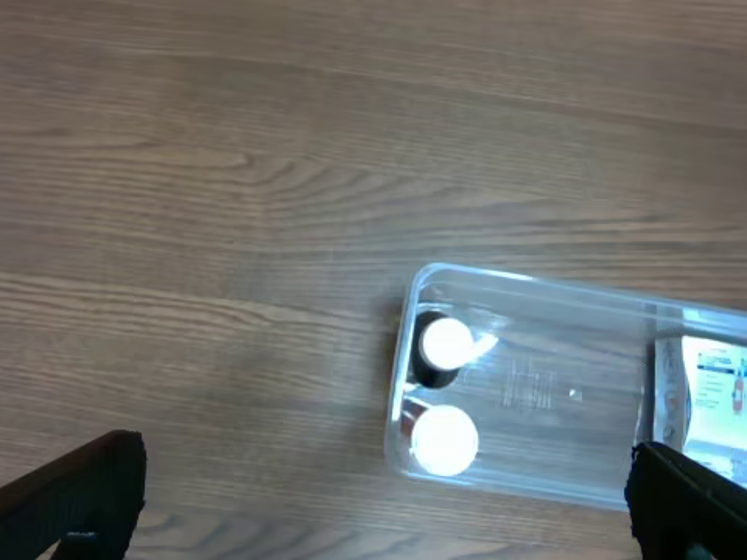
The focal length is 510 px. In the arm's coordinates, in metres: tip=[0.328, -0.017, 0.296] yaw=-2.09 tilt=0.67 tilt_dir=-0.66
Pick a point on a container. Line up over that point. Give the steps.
Container: pixel (547, 391)
Going straight down, the gripper lands at: (337, 403)
Error right in the image: about 0.169 m
Error up in the image: about 0.011 m
Image right, in the arm's axes = (cos(yaw), sin(yaw)) = (cos(-2.09), sin(-2.09)) = (-0.496, -0.868)
Image up, in the arm's axes = (-sin(yaw), cos(yaw)) = (0.868, -0.496)
Move = error right * image right + error up * image up = 0.169 * (-0.496, -0.868) + 0.011 * (0.868, -0.496) = (-0.074, -0.152) m
New position = tip + move = (0.328, -0.017) + (-0.074, -0.152) = (0.254, -0.169) m
Distance to move = sqrt((-0.074)^2 + (-0.152)^2) = 0.169 m
Lined up before moving (within 0.02 m)? 0.169 >= 0.02, so no
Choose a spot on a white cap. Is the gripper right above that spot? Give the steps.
White cap: pixel (442, 434)
Going straight down, the gripper lands at: (337, 403)
Error right in the image: about 0.050 m
Error up in the image: about -0.011 m
Image right, in the arm's axes = (cos(yaw), sin(yaw)) = (cos(-2.09), sin(-2.09)) = (-0.496, -0.868)
Image up, in the arm's axes = (-sin(yaw), cos(yaw)) = (0.868, -0.496)
Move = error right * image right + error up * image up = 0.050 * (-0.496, -0.868) + (-0.011) * (0.868, -0.496) = (-0.034, -0.038) m
New position = tip + move = (0.328, -0.017) + (-0.034, -0.038) = (0.294, -0.055) m
Distance to move = sqrt((-0.034)^2 + (-0.038)^2) = 0.051 m
Lined up (within 0.02 m)? 0.051 >= 0.02, so no
